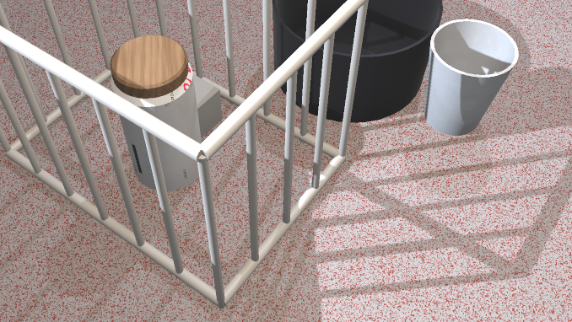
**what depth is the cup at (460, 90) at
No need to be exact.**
596 millimetres.

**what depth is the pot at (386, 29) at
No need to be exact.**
750 millimetres.

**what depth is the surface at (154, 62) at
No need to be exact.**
510 millimetres.

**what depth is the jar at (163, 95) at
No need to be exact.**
505 millimetres.

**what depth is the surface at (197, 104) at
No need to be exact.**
617 millimetres.

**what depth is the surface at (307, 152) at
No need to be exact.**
640 millimetres.

